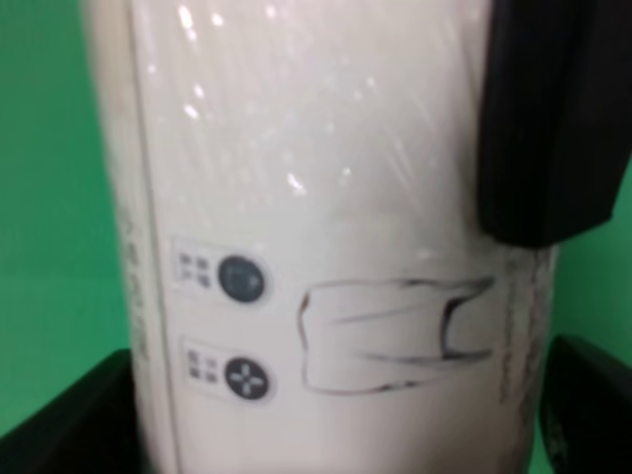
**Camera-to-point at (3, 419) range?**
12.6 inches

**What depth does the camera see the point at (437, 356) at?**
3.0 inches

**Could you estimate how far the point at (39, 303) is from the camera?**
13.6 inches

